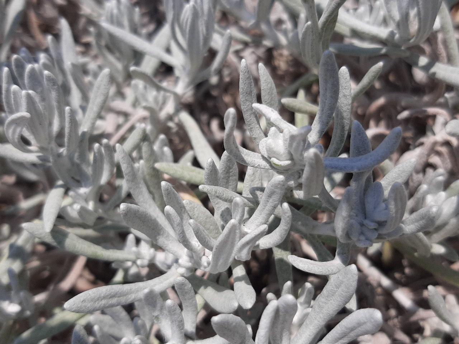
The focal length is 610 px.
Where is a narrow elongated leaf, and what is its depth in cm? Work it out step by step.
Location: (118, 294)
Edges: (65, 307), (178, 275)
Size in pixels = √((178 - 65)² + (307 - 275)²) = 117 px
Real size ≈ 3.0 cm
Distance = focal length × real size / size in pixels = 610 × 3.0 / 117 = 15.6 cm
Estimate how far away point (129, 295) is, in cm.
15.7
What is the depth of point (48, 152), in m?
0.18
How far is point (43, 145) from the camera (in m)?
0.18
